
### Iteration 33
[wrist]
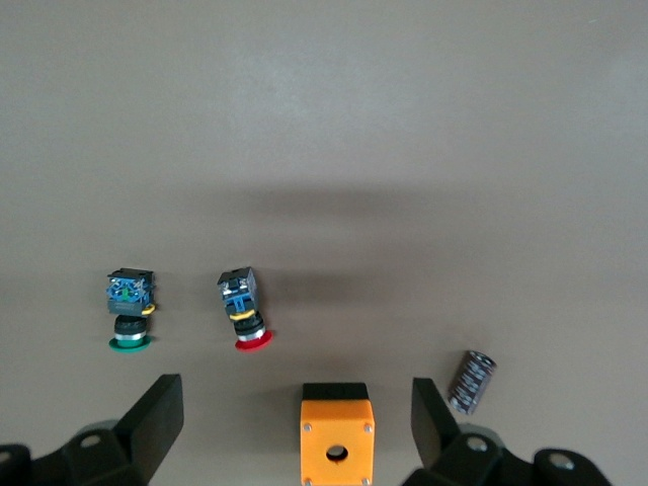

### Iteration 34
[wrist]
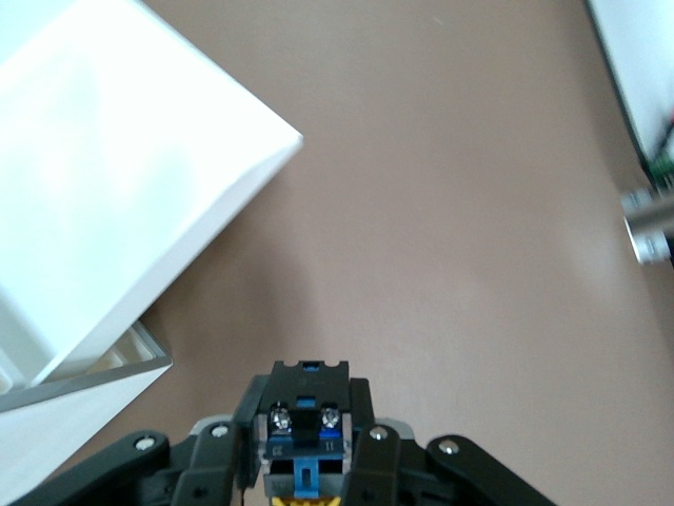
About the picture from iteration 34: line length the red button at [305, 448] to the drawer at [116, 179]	12.6 inches
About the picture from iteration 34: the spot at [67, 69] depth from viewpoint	14.6 inches
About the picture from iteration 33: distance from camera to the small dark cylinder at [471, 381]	16.2 inches
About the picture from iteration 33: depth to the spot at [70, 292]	15.7 inches
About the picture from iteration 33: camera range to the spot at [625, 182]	15.2 inches
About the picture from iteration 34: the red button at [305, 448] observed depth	4.9 inches
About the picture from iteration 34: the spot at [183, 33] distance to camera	20.8 inches
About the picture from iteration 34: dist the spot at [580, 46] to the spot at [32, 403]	26.9 inches
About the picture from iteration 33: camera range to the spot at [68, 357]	16.4 inches
